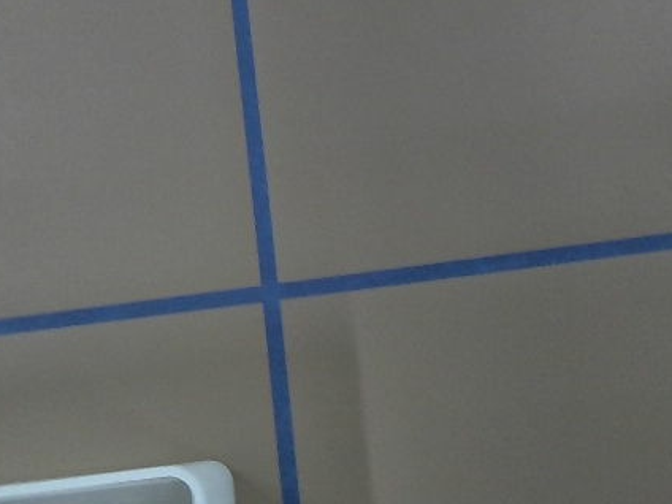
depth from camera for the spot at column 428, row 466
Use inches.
15.5 in, roughly.
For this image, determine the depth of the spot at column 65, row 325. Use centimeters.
About 41.8 cm.
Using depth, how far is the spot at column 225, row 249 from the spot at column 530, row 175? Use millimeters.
Around 176 mm, point to point.
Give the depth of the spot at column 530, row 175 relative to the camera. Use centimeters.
The spot at column 530, row 175 sits about 41.7 cm away.
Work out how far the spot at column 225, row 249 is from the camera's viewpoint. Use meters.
It's roughly 0.420 m from the lens.
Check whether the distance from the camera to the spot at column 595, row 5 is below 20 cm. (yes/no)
no
